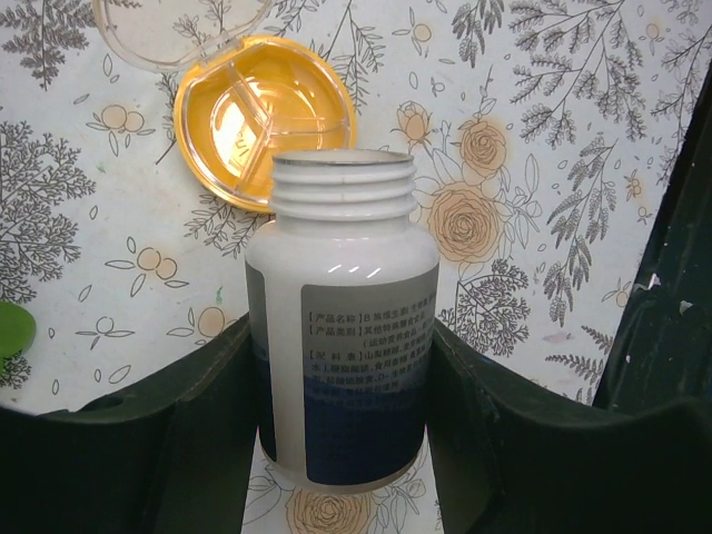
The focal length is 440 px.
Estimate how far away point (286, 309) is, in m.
0.098
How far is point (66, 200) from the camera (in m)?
0.174
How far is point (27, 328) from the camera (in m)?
0.167
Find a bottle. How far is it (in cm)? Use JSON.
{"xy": [342, 272], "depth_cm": 9.2}
